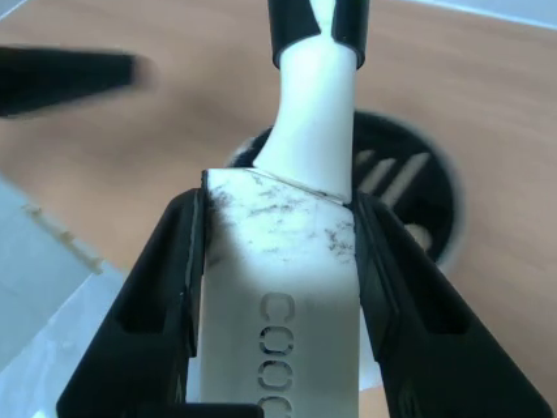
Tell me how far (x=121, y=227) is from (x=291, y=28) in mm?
456

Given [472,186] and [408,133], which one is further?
[472,186]

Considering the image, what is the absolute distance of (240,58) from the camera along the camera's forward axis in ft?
2.34

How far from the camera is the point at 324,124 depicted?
13.7 centimetres

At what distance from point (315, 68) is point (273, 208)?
0.05 m

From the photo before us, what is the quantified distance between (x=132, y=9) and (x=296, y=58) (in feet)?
2.87

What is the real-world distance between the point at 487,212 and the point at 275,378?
429 millimetres

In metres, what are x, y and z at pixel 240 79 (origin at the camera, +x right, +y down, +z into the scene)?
(-0.061, -0.207, 0.679)

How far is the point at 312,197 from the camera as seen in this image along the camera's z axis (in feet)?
0.44

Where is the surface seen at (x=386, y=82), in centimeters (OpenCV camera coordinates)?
(15.3, -17.9, 62.2)

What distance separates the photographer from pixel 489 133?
544mm

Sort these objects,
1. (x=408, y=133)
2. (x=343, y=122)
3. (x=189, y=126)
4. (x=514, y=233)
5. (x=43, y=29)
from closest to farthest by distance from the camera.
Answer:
(x=343, y=122)
(x=408, y=133)
(x=514, y=233)
(x=189, y=126)
(x=43, y=29)

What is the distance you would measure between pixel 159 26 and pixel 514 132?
64.1cm

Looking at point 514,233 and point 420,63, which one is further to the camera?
point 420,63

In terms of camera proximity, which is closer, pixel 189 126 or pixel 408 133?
pixel 408 133

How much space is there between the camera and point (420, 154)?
282 mm

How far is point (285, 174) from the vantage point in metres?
0.14

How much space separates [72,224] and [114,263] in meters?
0.10

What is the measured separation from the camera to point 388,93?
0.61 m

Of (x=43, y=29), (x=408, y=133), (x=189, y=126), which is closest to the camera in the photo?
(x=408, y=133)

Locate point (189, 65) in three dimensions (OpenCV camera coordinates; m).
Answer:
(-0.152, -0.244, 0.721)

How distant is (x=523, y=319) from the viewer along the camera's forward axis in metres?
0.41

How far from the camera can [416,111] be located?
0.58 m
